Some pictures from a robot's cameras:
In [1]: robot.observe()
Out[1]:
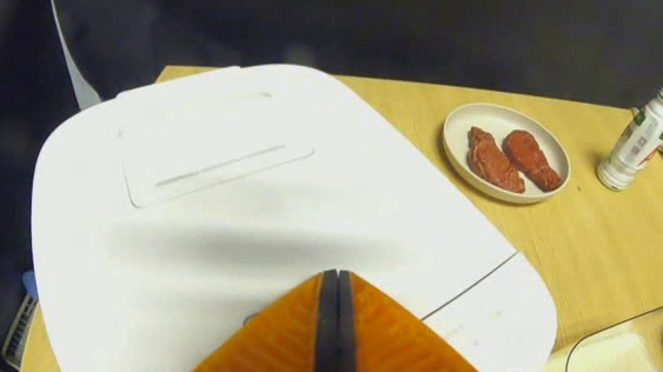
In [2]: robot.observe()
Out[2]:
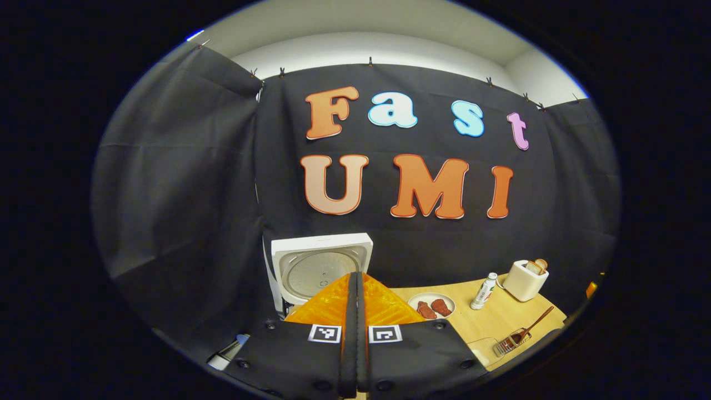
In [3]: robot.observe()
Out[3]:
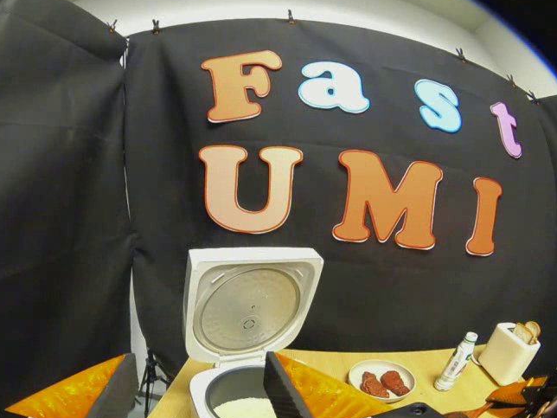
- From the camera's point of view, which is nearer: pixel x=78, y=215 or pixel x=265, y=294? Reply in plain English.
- Pixel x=265, y=294.
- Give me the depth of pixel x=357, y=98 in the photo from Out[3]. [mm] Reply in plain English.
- Around 872 mm.
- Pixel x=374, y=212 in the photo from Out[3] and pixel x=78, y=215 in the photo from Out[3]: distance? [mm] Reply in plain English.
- roughly 898 mm
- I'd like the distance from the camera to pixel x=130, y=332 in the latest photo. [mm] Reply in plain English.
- Approximately 863 mm.
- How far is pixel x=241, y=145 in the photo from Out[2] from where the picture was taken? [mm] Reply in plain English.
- Roughly 746 mm.
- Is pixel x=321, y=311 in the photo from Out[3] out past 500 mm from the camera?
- yes
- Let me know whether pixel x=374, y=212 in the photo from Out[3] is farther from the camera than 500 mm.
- yes
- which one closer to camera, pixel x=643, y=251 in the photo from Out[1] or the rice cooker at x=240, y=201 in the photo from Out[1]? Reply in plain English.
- The rice cooker at x=240, y=201 in the photo from Out[1] is closer.
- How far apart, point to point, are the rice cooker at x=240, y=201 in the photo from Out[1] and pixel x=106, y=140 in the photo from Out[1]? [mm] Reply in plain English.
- I'd say 110 mm.
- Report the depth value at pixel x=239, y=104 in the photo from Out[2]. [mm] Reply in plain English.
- 666 mm from the camera.
